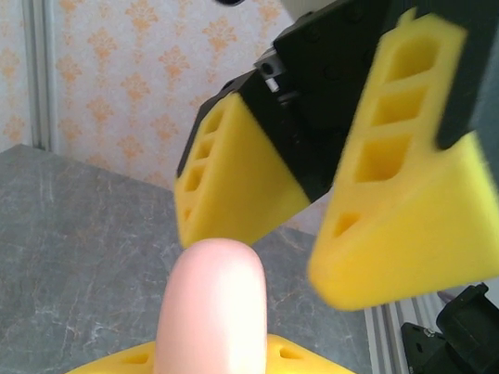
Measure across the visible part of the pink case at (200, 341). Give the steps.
Actual span ≈ 1.9 cm
Edges: (156, 340), (266, 344)
Span in pixels = sqrt((266 - 156)^2 + (344 - 340)^2) = 110 px
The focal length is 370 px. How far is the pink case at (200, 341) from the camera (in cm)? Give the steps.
Depth = focal length * actual span / span in pixels = 370 * 1.9 / 110 = 6.4 cm
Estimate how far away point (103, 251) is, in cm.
53.6
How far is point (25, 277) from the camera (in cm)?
46.6
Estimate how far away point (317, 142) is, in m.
0.156
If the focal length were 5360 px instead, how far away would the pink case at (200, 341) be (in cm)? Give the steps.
Depth = focal length * actual span / span in pixels = 5360 * 1.9 / 110 = 92.6 cm
